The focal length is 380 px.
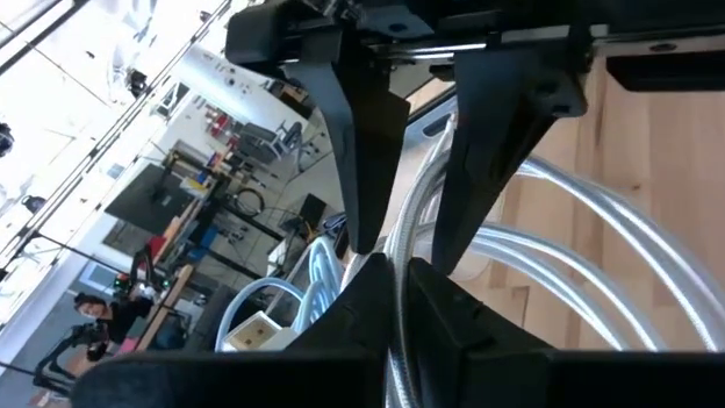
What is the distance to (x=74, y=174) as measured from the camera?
428.5cm

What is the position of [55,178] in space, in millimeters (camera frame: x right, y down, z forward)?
(-3454, -287, 4195)

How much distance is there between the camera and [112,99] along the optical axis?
455.7 cm

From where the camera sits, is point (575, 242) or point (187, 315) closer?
point (575, 242)

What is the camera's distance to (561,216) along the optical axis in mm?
320

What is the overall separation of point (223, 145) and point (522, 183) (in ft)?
16.831

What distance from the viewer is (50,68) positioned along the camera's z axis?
3740 mm

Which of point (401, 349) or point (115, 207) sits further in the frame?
point (115, 207)

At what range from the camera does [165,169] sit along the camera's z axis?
10.388ft

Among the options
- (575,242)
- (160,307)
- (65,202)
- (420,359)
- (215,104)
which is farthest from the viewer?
(215,104)

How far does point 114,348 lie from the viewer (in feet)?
8.964

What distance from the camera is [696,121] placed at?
0.881 ft

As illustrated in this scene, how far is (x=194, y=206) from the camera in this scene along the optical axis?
315.5cm

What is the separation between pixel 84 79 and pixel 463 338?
5301mm

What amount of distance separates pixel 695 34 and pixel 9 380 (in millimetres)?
4838

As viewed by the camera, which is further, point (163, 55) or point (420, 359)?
point (163, 55)

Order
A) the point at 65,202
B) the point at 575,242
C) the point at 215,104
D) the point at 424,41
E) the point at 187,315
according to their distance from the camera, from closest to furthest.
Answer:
the point at 424,41 < the point at 575,242 < the point at 187,315 < the point at 65,202 < the point at 215,104

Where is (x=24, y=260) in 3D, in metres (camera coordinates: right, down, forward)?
(-3.406, 0.575, 3.761)

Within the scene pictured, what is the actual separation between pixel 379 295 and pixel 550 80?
0.262ft

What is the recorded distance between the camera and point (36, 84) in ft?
12.256

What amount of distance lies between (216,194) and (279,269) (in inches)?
33.15

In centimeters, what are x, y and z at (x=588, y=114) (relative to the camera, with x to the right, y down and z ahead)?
(21.7, -8.6, 35.9)
